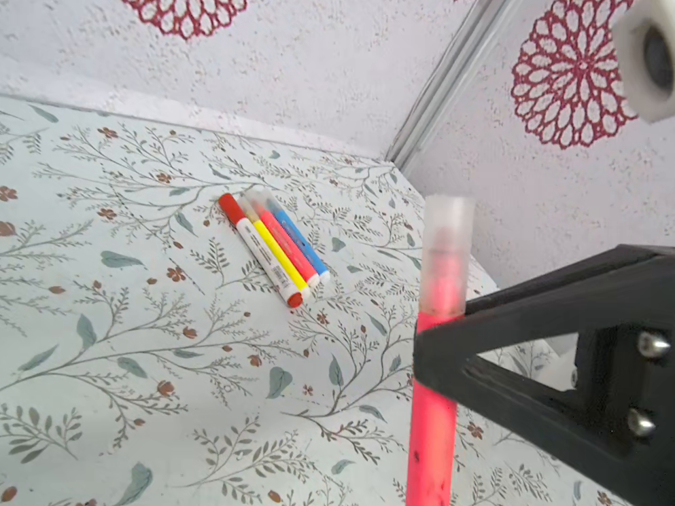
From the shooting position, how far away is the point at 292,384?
1.209 feet

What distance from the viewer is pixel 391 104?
81.2 centimetres

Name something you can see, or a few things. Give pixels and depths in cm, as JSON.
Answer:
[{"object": "pink pen", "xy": [427, 460], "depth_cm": 15.3}]

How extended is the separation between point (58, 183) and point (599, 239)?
0.67 m

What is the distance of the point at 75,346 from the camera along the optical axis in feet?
0.99

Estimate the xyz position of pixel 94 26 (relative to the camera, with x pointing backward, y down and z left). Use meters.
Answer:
(-0.503, -0.221, 0.257)

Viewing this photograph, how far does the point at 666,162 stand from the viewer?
605mm

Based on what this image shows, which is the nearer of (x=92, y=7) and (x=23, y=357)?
(x=23, y=357)

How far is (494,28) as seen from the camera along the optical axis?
0.76 metres

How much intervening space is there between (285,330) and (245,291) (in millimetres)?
51

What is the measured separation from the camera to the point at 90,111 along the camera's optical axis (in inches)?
19.85

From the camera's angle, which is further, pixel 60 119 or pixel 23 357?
pixel 60 119

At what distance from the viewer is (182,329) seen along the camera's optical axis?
354 millimetres

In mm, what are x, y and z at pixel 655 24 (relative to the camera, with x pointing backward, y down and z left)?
(-134, -58, -88)

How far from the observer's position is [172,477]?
271 mm

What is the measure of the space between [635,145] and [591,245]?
132mm

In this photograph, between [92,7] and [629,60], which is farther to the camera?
[92,7]

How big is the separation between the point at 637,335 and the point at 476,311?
0.148ft
